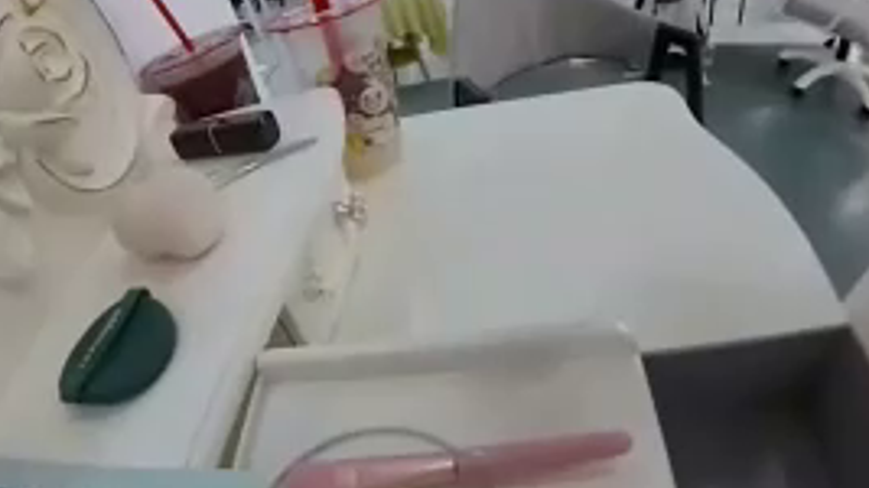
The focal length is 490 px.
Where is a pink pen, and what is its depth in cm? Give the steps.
Pixel: (447, 463)
Edge pixels: (284, 485), (619, 457)
Size in pixels = sqrt((619 - 284)^2 + (485 - 457)^2) = 336 px
Actual size ≈ 10.5 cm
Distance = focal length * actual size / size in pixels = 490 * 10.5 / 336 = 15.3 cm
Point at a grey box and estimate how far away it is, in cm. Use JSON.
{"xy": [825, 463], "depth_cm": 16.2}
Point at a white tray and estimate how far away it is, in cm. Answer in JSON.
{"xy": [327, 405], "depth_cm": 17.3}
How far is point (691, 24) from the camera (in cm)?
181.9
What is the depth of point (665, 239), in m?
0.289
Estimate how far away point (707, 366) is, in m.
0.165
